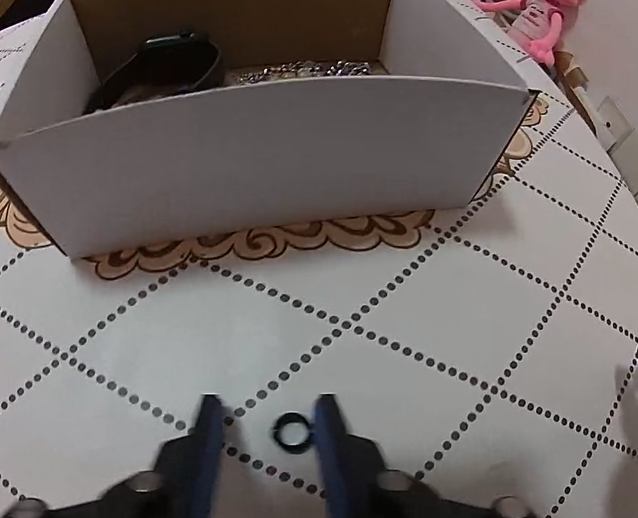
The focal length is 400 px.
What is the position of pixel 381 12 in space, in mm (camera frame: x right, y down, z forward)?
(40, -142, 196)

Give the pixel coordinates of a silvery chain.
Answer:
(301, 72)

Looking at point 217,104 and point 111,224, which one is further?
point 111,224

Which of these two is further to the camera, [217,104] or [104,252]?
[104,252]

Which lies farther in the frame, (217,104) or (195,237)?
(195,237)

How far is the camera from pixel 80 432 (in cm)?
11.1

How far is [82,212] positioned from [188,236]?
44 mm

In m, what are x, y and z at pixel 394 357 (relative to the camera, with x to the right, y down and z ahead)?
(0.028, 0.035, 0.139)

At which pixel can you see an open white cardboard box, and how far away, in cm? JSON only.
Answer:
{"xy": [263, 165], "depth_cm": 12.6}

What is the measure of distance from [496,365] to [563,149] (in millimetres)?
163

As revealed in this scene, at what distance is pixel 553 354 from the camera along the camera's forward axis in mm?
147

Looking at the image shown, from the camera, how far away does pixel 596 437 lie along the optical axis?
13.0cm

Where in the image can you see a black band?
[166,68]

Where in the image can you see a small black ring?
(293, 432)

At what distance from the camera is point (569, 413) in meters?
0.14

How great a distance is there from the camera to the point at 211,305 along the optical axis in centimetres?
14.1

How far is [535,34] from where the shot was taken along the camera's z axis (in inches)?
22.72

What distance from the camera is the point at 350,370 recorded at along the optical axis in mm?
135

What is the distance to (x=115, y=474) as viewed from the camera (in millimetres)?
107

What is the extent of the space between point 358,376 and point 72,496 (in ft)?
0.36
